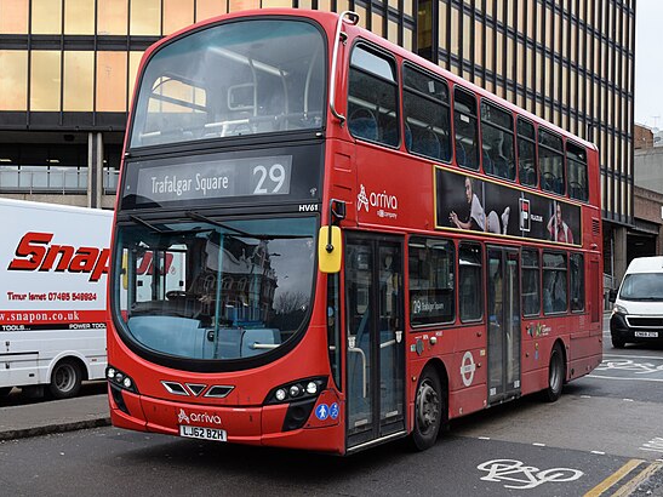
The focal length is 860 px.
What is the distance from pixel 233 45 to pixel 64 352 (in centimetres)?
729

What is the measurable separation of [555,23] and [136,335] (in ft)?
169

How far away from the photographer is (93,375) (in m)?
14.2

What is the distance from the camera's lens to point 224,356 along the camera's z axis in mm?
7537

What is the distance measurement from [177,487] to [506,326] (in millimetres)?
5561

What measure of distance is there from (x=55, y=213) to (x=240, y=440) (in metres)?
7.46

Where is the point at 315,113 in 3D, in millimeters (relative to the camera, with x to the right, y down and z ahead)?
(-144, -1230, 7788)

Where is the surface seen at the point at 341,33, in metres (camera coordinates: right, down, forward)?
(0.09, -2.01, 8.01)

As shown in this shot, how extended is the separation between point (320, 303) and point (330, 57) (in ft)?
7.49

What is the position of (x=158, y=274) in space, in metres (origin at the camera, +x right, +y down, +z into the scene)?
(-1.64, 0.25, 8.10)

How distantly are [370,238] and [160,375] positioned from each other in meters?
2.35

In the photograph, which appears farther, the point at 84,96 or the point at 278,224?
the point at 84,96

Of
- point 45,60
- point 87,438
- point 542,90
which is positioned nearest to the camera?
point 87,438

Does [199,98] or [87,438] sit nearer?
[199,98]

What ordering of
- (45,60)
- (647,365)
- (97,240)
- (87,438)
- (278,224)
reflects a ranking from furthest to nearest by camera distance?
(45,60) → (647,365) → (97,240) → (87,438) → (278,224)

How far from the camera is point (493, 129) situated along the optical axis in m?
11.5

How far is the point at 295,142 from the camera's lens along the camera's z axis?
7.74m

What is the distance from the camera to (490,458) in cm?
914

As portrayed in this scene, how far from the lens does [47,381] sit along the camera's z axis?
13367 millimetres

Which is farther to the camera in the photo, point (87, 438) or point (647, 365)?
point (647, 365)

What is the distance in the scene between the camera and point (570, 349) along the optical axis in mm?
14074

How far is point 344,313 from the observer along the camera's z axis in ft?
25.2

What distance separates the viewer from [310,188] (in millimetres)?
7596
